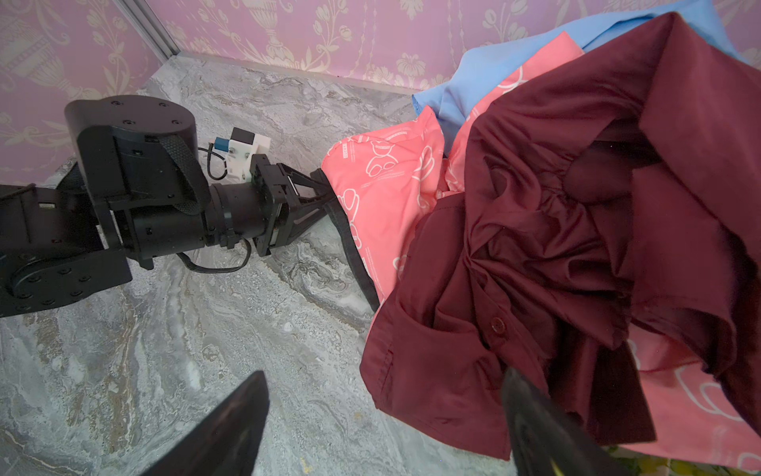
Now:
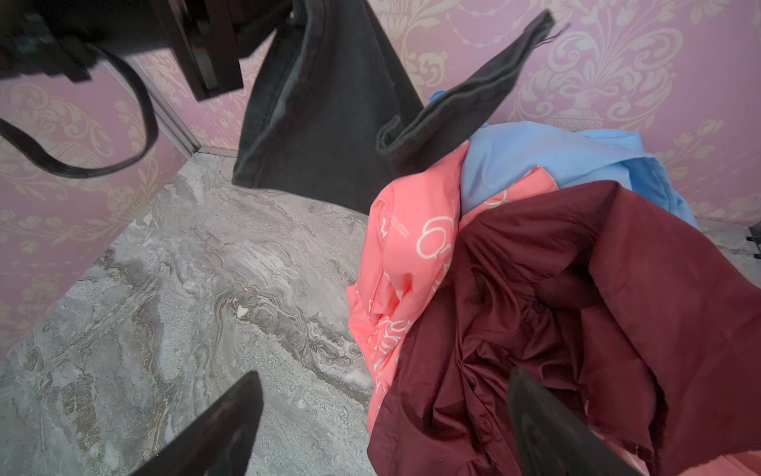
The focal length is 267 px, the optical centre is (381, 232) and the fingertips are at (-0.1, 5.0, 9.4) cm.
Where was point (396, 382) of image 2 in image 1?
[395, 293]
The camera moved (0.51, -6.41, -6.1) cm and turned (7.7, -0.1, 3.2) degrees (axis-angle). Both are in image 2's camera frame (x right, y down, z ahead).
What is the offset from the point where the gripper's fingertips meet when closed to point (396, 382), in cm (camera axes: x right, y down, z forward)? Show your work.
In image 1: (395, 293)
Lens distortion: small, but non-square pixels can throw off triangulation
Depth by eye: about 23.8 cm
Right of the camera: about 1.3 cm
Down from the camera: about 12.6 cm
Offset = (right, down, depth) - fingertips = (1.3, 12.6, 23.8) - (-0.1, 5.0, 9.4) = (1.4, 7.6, 14.4) cm
Would the fingertips close on that exact spot? no
